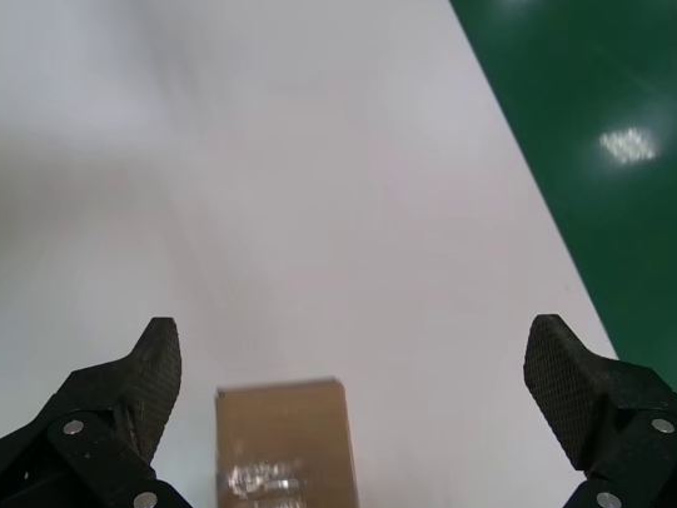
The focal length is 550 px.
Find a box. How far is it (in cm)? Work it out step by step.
Position in the image: (283, 462)
Opposite edges: (217, 479), (353, 467)
Apparent size = sqrt((353 - 217)**2 + (479 - 467)**2) = 137 px
Real size ~ 5.0 cm
Distance from the camera = focal length * real size / apparent size = 550 * 5.0 / 137 = 20.1 cm
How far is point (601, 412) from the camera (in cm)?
11.4
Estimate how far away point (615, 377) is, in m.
0.116
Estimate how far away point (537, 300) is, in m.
0.519
